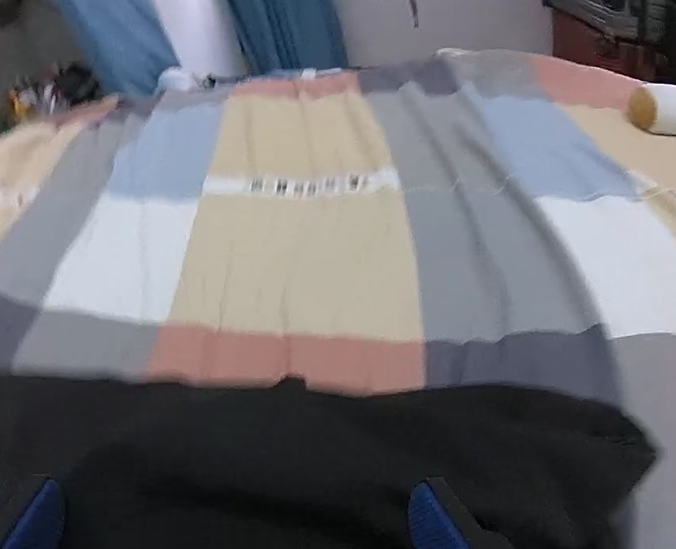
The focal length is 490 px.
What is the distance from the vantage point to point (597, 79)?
0.624 meters

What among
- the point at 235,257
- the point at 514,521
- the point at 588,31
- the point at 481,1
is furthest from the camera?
the point at 481,1

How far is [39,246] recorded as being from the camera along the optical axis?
491 millimetres

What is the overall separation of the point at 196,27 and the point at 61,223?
1.191 meters

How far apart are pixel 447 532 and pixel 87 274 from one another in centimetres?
46.3

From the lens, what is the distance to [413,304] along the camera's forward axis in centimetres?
37.6

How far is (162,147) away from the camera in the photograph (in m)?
0.590

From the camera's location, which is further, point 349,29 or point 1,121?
point 349,29

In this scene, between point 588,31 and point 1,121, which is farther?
point 588,31

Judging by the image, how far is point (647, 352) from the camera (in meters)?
0.308

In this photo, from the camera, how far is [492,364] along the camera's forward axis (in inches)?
12.72

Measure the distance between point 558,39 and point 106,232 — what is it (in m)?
2.032

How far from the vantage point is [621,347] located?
1.026 feet

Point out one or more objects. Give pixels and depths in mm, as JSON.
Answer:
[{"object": "checked patchwork bed", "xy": [315, 248], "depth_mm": 436}]

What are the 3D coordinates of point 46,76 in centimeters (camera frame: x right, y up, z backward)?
(-72.8, 56.3, -104.7)

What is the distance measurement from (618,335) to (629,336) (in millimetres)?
11

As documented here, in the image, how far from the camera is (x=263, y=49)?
1859 millimetres

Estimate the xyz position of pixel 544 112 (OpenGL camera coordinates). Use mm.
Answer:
(264, 205, -543)
